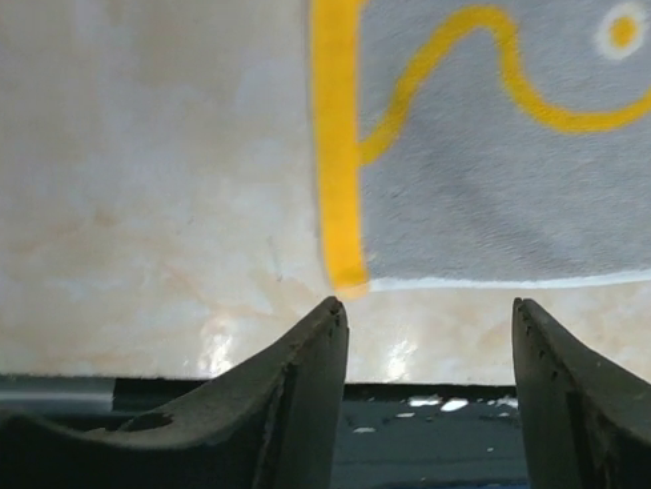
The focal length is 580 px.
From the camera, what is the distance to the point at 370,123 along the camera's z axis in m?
0.20

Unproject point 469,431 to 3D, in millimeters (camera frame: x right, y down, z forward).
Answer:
(71, 93, 278)

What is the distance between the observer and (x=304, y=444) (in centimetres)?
10.0

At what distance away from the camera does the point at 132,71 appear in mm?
183

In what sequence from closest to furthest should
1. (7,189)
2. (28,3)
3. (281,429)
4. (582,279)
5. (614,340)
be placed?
(281,429), (28,3), (7,189), (582,279), (614,340)

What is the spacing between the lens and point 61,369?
0.23 meters

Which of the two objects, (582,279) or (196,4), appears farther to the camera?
(582,279)

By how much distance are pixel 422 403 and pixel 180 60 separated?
0.18 metres

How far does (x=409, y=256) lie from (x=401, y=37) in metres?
0.08

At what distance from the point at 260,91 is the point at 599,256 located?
0.16 metres

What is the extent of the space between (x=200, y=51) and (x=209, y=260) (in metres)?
0.07

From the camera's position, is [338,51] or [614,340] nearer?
[338,51]

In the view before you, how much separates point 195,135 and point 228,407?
127 mm

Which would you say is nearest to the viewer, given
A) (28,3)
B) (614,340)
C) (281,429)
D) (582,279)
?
(281,429)

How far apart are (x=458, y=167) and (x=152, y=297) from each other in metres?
0.12

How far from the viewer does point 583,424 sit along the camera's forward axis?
0.08m

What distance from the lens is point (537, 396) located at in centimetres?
10.9

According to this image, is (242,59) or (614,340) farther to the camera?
(614,340)

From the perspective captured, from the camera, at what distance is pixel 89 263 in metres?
0.21

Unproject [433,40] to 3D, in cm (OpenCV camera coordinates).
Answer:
(3.5, -6.7, 18.5)

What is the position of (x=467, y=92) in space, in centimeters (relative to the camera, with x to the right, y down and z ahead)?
(4.9, -5.3, 19.4)

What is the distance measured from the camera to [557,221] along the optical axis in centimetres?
22.4

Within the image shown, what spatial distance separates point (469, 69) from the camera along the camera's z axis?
19.0cm
